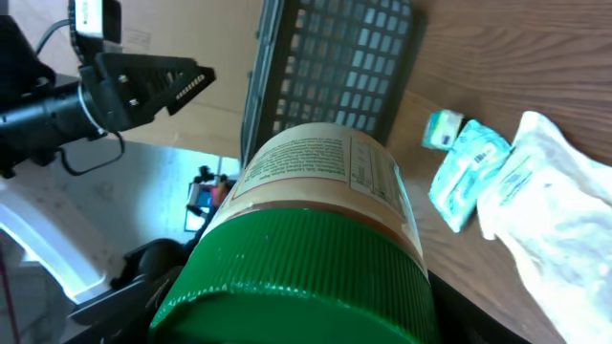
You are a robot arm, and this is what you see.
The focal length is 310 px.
* **foreground pick, the ribbed green lid near (286, 277) vs the spot at pixel (476, 62):** ribbed green lid near (286, 277)
* **the spot at pixel (400, 102) range from camera (mm):** 608
* **further back: the spot at pixel (106, 110) or the spot at pixel (451, 269):** spot at pixel (451, 269)
* **farther from viewpoint the spot at pixel (553, 279) vs the spot at pixel (471, 158):** spot at pixel (471, 158)
